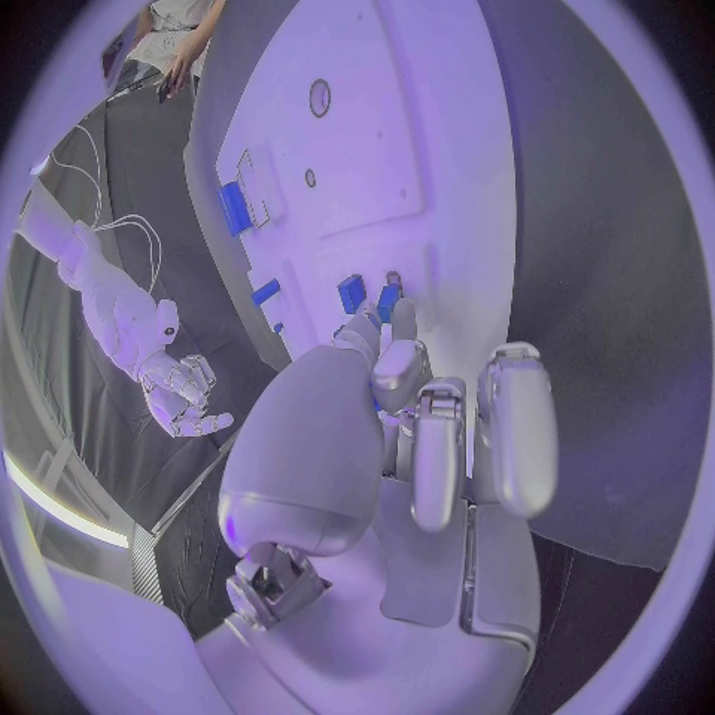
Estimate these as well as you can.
**Question:** Find a small blue peg. Give the pixel, then the depth in centimetres.
**Answer:** [352, 292], 15.2cm

